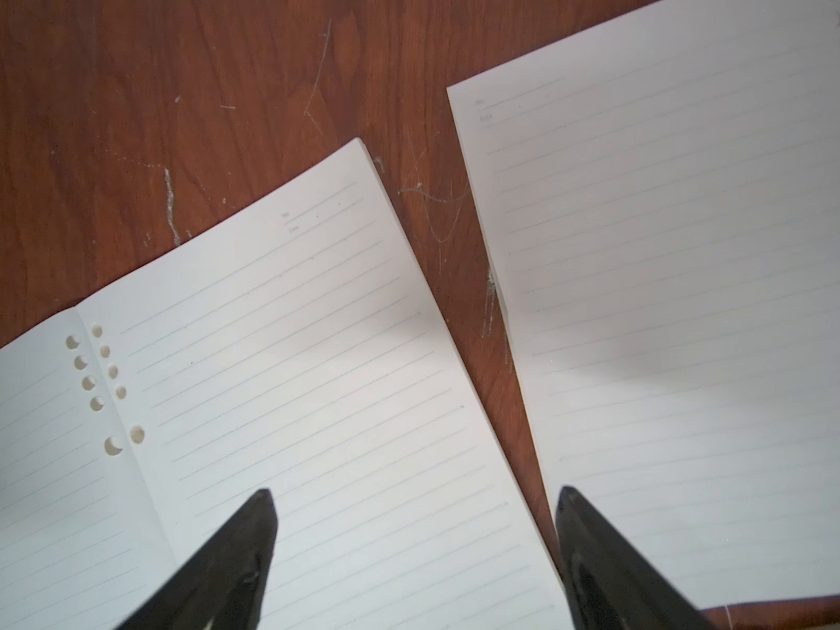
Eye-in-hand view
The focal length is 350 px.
Operator: How far is the page at (x=720, y=342) from the end effector fingertips?
Robot: 13.2 cm from the fingertips.
